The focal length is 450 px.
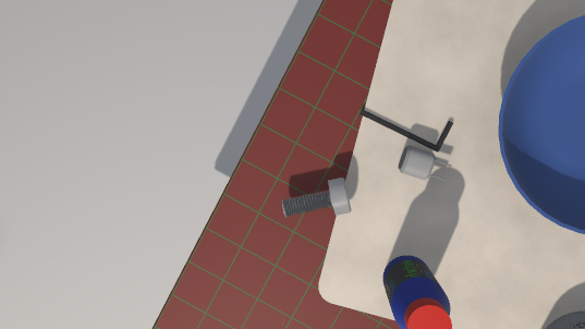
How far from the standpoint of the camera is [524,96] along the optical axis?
14.34 inches

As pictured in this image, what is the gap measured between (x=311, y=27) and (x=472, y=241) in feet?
0.77

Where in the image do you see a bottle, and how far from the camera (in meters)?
(417, 301), 0.317 meters

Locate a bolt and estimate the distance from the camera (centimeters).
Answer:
(320, 200), 38.1 centimeters

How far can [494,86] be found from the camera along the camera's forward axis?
37.9cm

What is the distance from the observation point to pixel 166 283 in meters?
1.17

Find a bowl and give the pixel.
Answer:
(584, 124)

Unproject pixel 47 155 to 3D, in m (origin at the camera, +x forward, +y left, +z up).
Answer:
(1.163, 0.622, 0.024)

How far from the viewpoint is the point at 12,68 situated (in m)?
1.15

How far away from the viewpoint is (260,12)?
3.549ft

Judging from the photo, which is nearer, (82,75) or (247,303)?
(247,303)

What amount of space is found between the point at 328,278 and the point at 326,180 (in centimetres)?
8.8

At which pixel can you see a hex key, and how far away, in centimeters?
(409, 134), 38.5 centimeters

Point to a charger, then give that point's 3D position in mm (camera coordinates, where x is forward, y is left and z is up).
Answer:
(418, 162), at (365, -103, 1)

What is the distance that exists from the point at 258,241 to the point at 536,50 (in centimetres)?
27.6

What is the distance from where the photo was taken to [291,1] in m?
1.07

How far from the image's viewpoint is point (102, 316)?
119.2 centimetres

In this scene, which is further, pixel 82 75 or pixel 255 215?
pixel 82 75

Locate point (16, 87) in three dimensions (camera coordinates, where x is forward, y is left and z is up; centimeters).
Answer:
(115.3, 69.4, 19.4)

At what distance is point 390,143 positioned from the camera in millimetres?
391

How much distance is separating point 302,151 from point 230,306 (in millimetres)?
158
